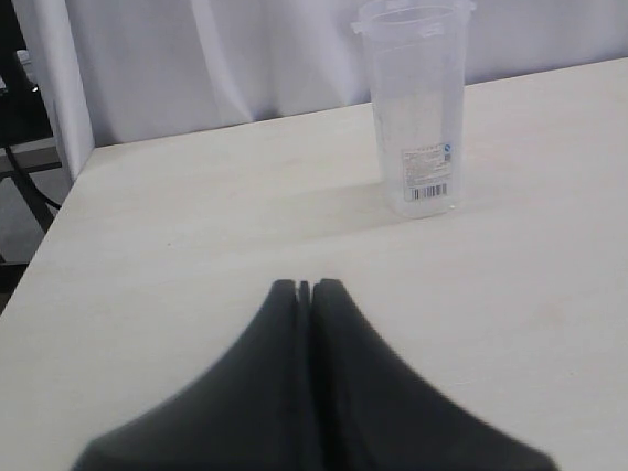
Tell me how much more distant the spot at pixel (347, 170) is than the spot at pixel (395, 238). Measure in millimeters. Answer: 99 mm
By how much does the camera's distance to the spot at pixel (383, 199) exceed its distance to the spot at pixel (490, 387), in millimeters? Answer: 170 mm
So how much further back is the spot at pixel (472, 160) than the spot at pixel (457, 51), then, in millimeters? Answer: 139 mm
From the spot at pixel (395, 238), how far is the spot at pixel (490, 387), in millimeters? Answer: 152 mm
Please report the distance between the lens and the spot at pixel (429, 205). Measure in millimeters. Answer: 448 mm
